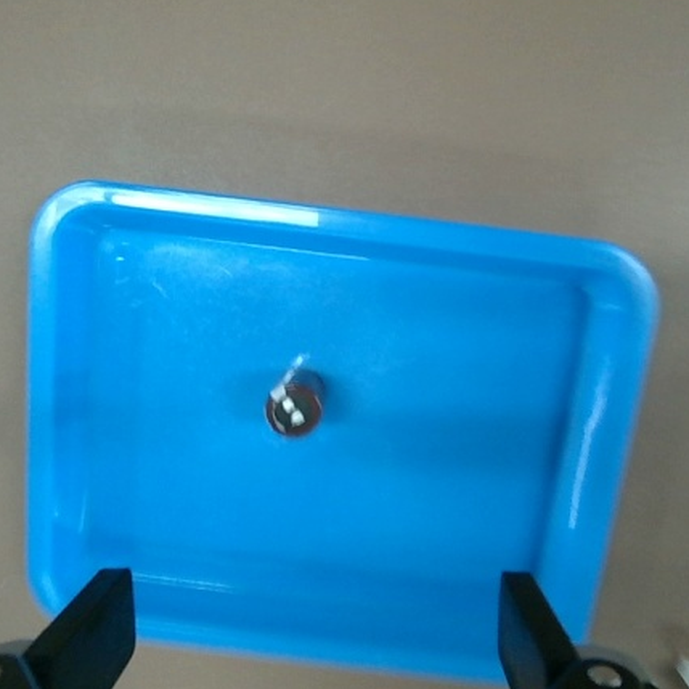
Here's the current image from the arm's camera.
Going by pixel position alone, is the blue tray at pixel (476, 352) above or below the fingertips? above
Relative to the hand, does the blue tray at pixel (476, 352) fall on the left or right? right
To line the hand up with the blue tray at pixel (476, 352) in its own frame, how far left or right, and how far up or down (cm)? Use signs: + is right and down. 8.0, -5.6
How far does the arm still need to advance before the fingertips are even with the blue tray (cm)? 20.3
